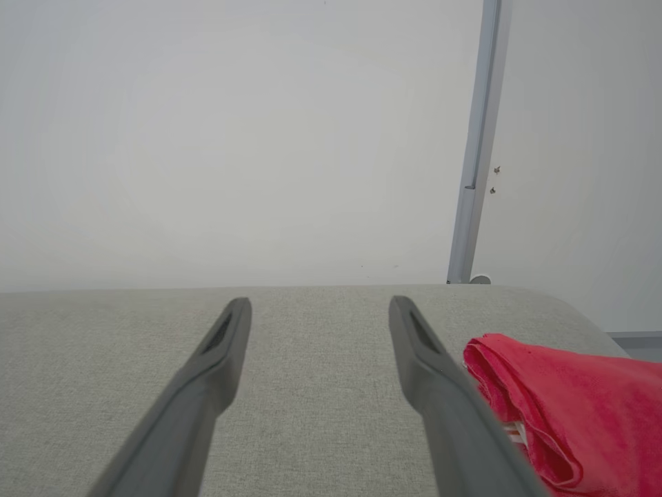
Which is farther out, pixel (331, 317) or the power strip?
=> Not in this picture
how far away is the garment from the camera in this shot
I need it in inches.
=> 9.8 inches
